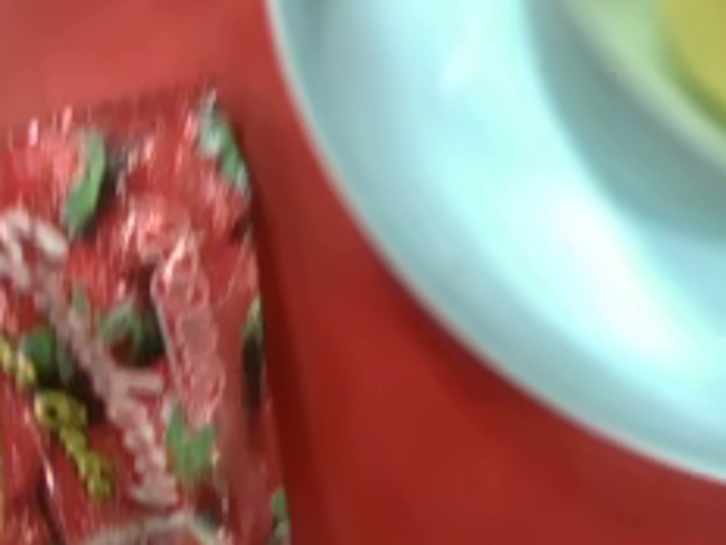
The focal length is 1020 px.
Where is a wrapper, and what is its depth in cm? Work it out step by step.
Location: (79, 236)
Edges: (1, 525), (269, 429)
Size in pixels = sqrt((269 - 1)^2 + (525 - 429)^2) = 285 px
Physical size ≈ 4.3 cm
Distance from the camera = focal length * physical size / size in pixels = 1020 * 4.3 / 285 = 15.4 cm
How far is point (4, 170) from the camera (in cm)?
16.9
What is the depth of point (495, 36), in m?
0.19
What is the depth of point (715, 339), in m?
0.17
